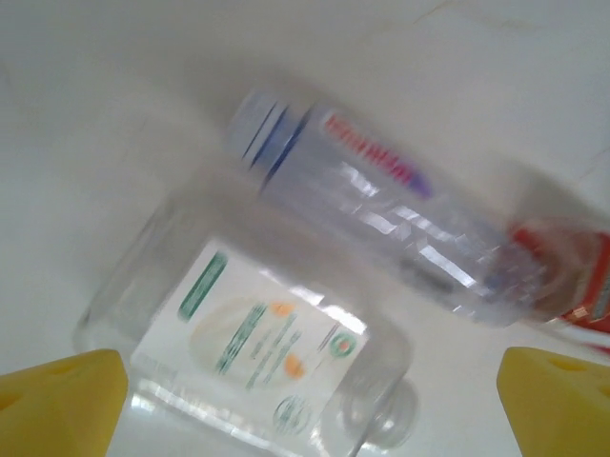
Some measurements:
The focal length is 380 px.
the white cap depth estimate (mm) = 166
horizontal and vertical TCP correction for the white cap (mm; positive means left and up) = [26, 42]
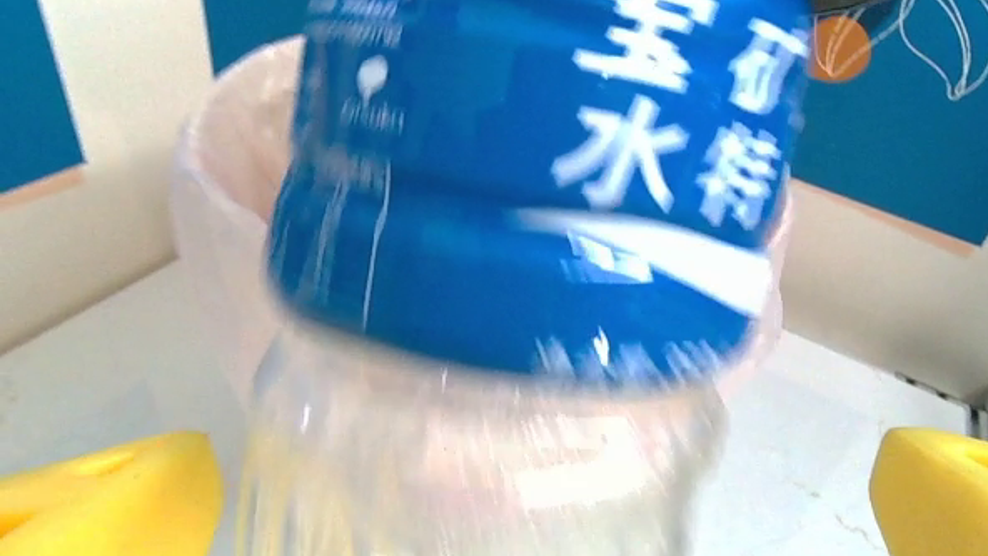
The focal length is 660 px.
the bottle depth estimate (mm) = 61
